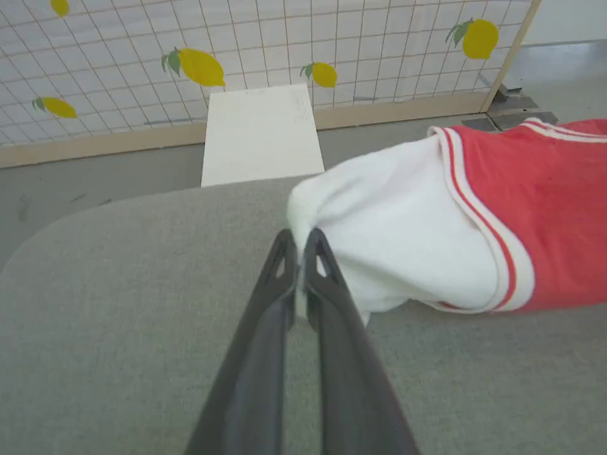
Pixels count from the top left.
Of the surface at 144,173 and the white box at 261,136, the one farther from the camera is the surface at 144,173.
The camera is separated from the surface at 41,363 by 19.5 cm.
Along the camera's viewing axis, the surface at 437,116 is 84.0 cm out.
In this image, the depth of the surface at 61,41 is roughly 54.7 cm.
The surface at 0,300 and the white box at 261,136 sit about 48.4 cm from each other.
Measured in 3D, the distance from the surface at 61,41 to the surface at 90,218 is 52.3 cm.
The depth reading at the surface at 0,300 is 23.1 cm.
